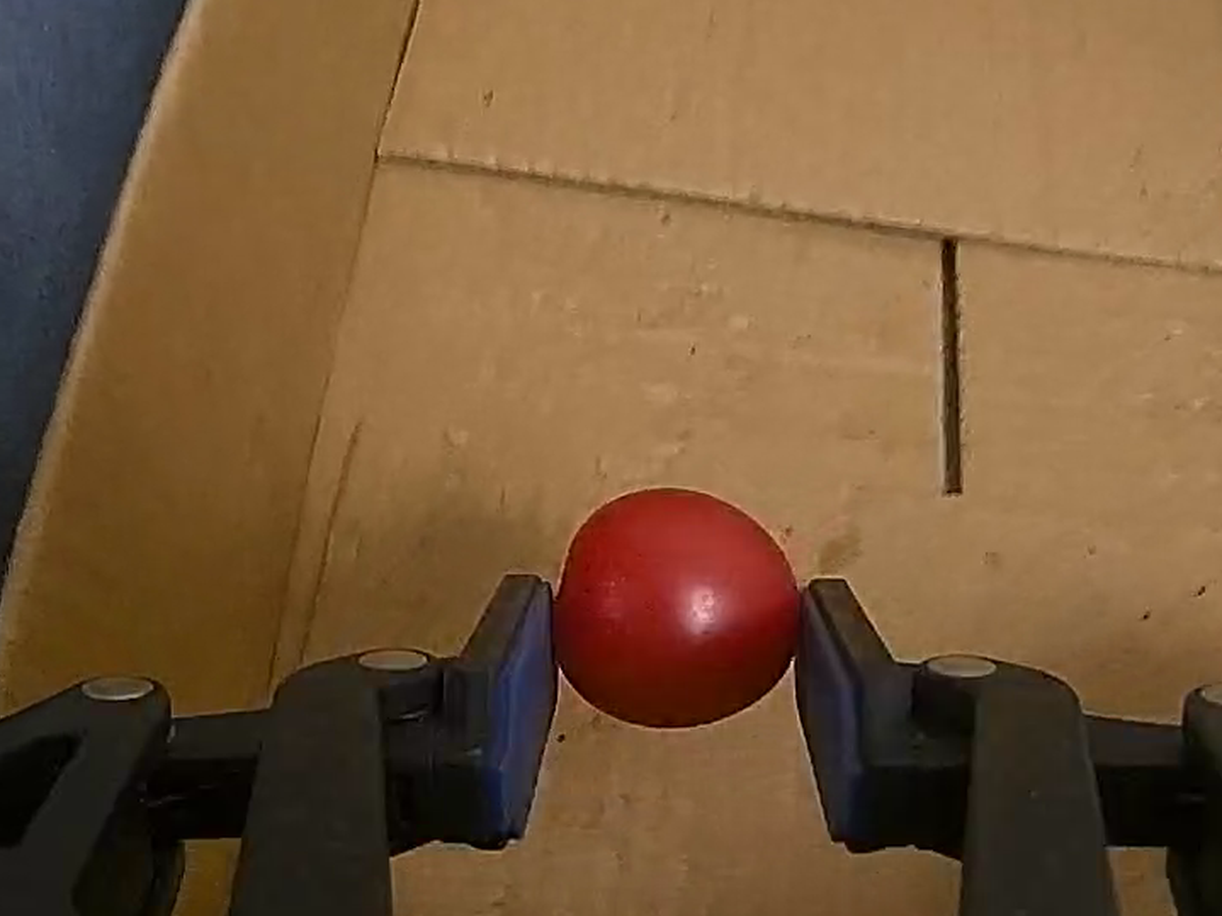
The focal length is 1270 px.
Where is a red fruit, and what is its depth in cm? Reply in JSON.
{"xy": [673, 595], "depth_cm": 13.8}
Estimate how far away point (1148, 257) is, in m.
0.290
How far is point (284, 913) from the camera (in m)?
0.065
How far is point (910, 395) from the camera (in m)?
0.270
